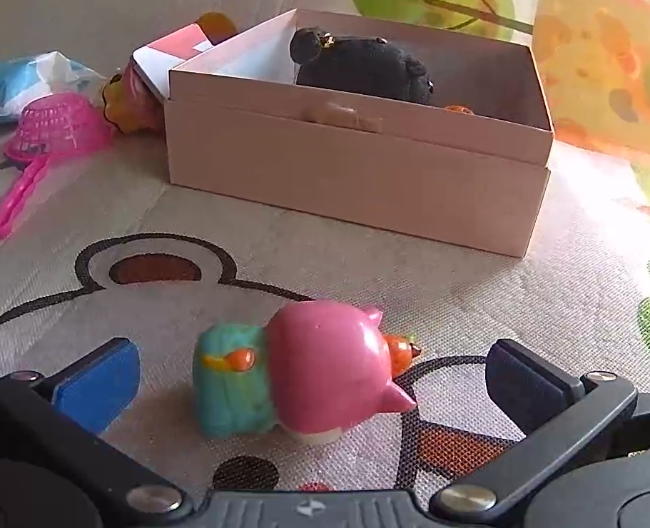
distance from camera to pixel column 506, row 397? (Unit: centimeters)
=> 11.7 centimeters
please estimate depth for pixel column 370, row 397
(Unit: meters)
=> 0.138 meters
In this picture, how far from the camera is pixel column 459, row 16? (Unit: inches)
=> 18.3 inches
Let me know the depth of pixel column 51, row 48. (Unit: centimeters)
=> 44.9 centimeters
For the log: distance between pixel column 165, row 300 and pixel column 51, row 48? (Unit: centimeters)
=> 38.2 centimeters
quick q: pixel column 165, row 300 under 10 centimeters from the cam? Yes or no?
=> no
